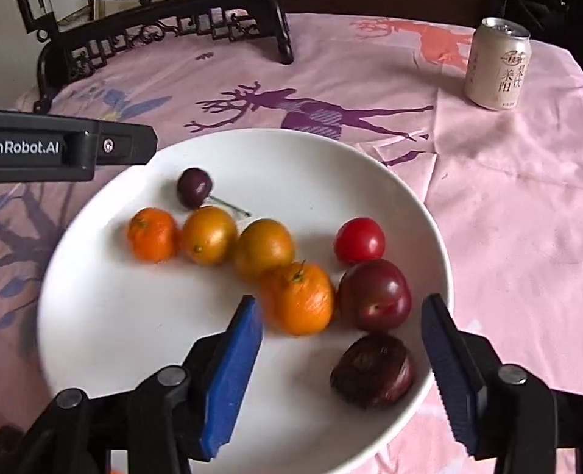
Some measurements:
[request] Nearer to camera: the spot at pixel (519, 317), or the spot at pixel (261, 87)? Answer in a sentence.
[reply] Looking at the spot at pixel (519, 317) and the spot at pixel (261, 87), the camera sits closer to the spot at pixel (519, 317).
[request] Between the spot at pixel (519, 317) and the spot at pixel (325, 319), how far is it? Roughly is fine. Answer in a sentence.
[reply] In the real scene, the spot at pixel (325, 319) and the spot at pixel (519, 317) are separated by 12 cm, point to point.
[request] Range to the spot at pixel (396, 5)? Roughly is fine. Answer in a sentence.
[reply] The picture puts the spot at pixel (396, 5) at a depth of 90 cm.
